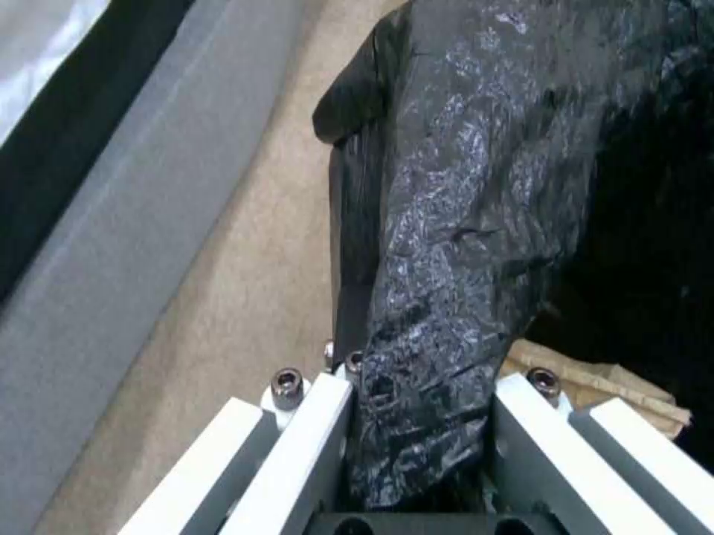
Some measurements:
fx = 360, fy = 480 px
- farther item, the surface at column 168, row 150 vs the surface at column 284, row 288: the surface at column 284, row 288
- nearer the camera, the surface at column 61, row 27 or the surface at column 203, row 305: the surface at column 61, row 27
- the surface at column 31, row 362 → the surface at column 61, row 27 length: 22 cm
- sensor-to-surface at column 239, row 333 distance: 48 cm
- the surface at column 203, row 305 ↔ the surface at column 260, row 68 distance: 28 cm
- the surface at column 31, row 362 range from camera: 33 cm
